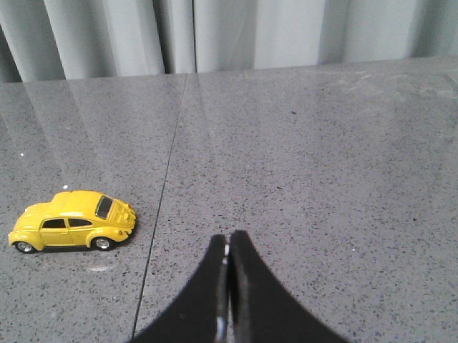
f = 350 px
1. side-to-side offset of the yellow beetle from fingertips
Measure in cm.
12 centimeters left
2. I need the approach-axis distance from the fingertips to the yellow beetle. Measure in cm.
16 centimeters
